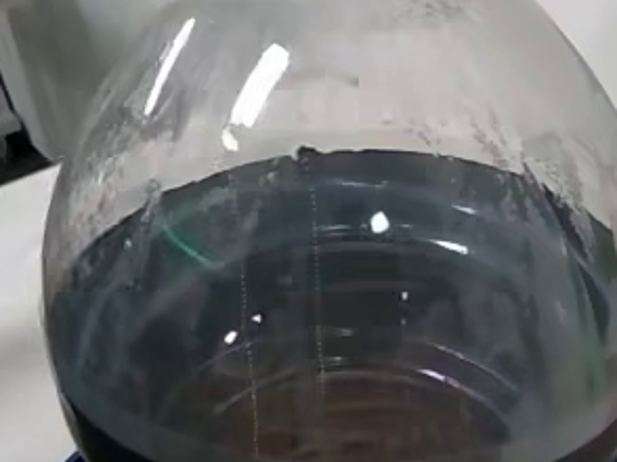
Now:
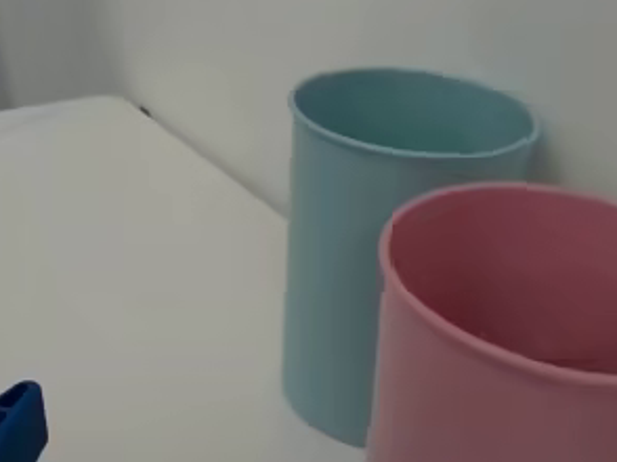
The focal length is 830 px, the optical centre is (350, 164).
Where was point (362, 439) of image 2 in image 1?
out of view
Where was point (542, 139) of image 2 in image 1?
out of view
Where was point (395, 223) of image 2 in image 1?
out of view
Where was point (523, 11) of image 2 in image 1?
out of view
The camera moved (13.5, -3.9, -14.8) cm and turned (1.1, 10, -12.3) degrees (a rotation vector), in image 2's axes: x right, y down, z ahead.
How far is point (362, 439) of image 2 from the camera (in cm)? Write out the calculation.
In image 1: out of view, so can't triangulate
Depth by eye ≈ 56.4 cm
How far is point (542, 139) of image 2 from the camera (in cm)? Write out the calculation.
In image 1: out of view, so can't triangulate
Depth by eye ≈ 57.6 cm
